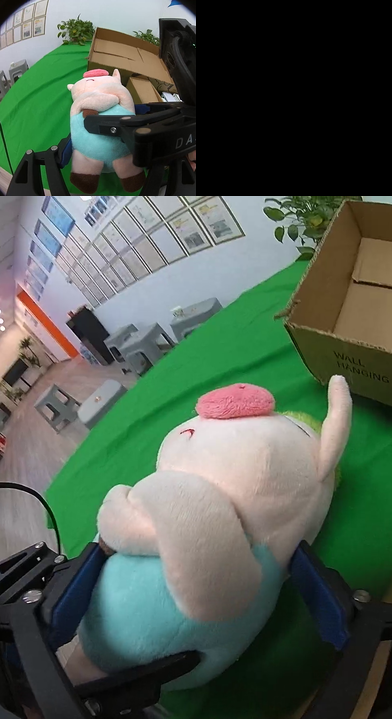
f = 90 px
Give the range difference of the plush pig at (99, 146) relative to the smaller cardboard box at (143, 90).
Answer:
Close to -15 centimetres.
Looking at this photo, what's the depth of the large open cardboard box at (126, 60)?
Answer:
Depth: 38 centimetres.
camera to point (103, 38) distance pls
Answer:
It's 43 centimetres away.
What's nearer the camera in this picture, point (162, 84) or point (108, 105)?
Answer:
Should be point (108, 105).
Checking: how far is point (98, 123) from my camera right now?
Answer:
I'd say 8 centimetres.
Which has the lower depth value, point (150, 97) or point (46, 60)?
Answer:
Pretty sure it's point (150, 97).
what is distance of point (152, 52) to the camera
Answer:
46 centimetres from the camera.
